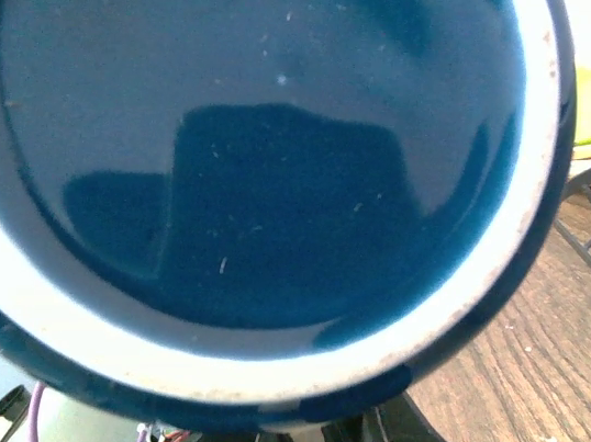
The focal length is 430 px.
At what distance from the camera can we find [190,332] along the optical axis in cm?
5.4

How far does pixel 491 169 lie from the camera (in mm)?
55

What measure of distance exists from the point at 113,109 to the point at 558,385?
12.15 inches

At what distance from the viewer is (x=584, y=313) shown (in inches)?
11.51

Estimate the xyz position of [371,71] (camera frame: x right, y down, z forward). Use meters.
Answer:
(0.010, -0.020, 0.055)

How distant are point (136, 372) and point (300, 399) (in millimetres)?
20

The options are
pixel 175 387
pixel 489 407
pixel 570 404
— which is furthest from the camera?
pixel 489 407

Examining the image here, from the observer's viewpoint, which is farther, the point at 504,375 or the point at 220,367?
the point at 504,375

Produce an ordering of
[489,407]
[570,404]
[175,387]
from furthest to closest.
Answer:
[489,407] > [570,404] > [175,387]

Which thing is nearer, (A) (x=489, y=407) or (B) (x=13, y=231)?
(B) (x=13, y=231)

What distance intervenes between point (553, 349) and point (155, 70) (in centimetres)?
32.2

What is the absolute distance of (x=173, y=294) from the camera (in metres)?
0.055

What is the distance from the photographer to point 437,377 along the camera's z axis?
1.072ft

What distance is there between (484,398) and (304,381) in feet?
0.951

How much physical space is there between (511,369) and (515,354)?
0.041 feet

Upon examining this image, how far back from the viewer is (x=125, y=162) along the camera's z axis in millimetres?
54

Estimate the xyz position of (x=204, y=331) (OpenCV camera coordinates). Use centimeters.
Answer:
(-1.1, 1.4, 5.4)

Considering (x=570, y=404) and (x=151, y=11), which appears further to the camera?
(x=570, y=404)

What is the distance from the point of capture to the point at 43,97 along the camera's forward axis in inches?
2.13

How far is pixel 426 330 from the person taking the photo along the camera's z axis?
0.052 m

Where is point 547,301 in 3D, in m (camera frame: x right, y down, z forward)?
(0.194, 0.062, 0.320)

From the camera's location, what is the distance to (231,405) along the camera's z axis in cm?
5.1
